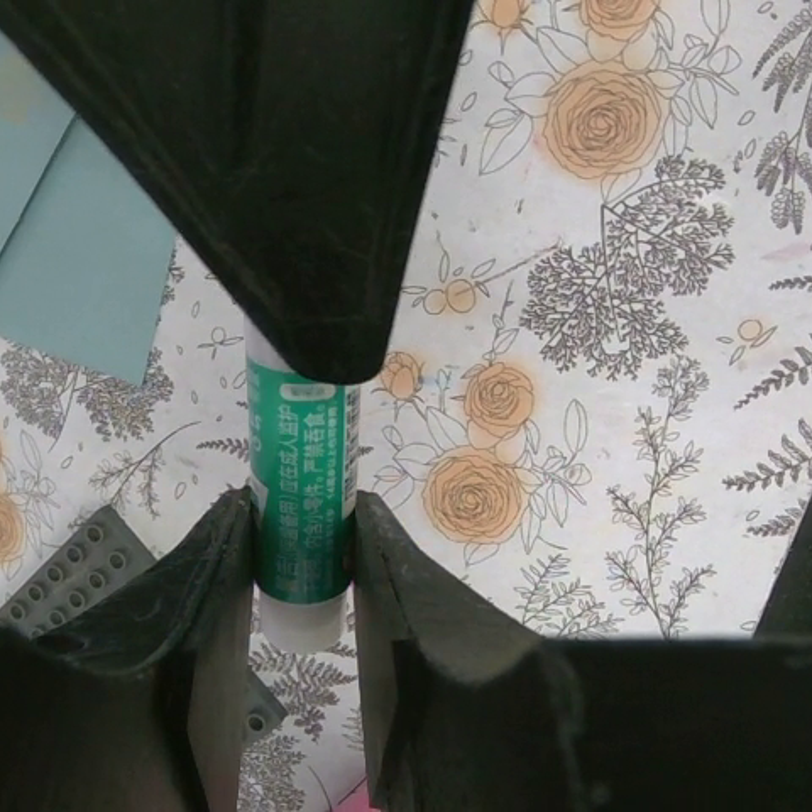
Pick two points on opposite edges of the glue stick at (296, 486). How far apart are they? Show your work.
True size ≈ 1.9 cm
Endpoints: (253, 488), (356, 484)
Apparent size = √((356 − 253)² + (488 − 484)²) = 103 px
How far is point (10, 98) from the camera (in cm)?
31.9
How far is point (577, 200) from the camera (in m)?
0.264
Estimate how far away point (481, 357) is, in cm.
28.3
